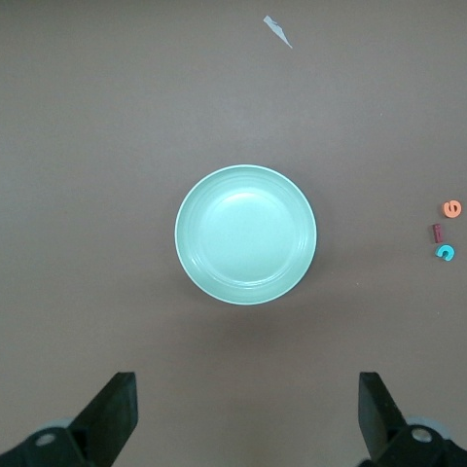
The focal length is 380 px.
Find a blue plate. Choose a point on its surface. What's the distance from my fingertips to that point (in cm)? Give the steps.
Where the fingertips would meet: pixel (248, 380), depth ≈ 16.4 cm
Blue plate: pixel (244, 231), depth ≈ 54.8 cm
Ahead = object depth - fingertip depth = 54.8 - 16.4 = 38.4 cm
Right of the fingertips ≈ -3.0 cm
Down from the fingertips ≈ -7.2 cm
Straight-line distance = √(ahead² + right² + down²) = √(38.4² + (-3.0)² + (-7.2)²) = 39.2 cm
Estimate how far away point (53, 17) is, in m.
0.506
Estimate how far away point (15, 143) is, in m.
0.527
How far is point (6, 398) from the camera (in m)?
0.577
